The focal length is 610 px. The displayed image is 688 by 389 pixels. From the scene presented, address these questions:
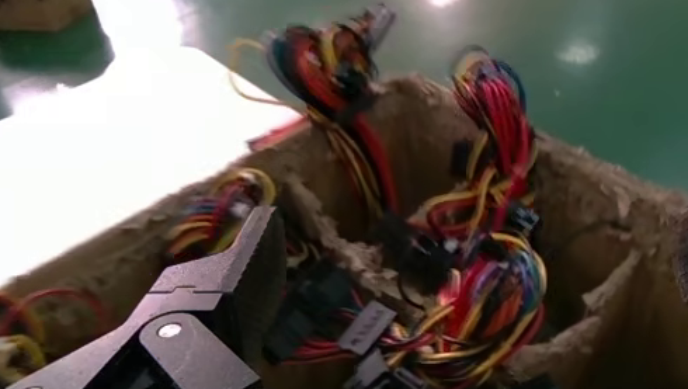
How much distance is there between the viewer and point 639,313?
0.904 feet

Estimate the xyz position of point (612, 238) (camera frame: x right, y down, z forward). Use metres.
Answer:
(0.126, 0.020, 0.272)

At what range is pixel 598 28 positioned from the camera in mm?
2196

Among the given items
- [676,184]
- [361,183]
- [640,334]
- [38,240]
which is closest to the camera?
[640,334]

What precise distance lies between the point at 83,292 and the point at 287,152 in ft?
0.378

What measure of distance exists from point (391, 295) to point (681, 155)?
5.445 feet

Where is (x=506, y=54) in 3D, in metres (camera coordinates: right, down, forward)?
(0.590, -0.510, 2.160)

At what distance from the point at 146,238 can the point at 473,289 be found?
152 mm

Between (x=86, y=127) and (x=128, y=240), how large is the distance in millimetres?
636

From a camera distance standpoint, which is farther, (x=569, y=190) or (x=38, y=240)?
(x=38, y=240)

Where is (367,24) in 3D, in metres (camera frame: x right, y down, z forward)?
(0.013, -0.091, 0.330)

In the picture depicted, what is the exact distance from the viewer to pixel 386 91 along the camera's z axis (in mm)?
347

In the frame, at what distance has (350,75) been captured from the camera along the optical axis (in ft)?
1.049

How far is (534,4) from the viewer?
2.395 metres

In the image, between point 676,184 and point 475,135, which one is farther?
point 676,184

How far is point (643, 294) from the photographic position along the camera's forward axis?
0.885 feet

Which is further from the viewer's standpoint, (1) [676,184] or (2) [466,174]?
(1) [676,184]

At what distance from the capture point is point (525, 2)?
2431 millimetres

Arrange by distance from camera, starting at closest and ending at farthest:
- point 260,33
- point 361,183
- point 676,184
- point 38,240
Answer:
point 361,183 → point 38,240 → point 676,184 → point 260,33

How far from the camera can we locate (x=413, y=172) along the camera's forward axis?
365mm

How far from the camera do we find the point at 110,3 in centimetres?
290.8

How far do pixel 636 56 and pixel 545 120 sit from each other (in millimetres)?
507

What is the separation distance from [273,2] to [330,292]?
259.4cm
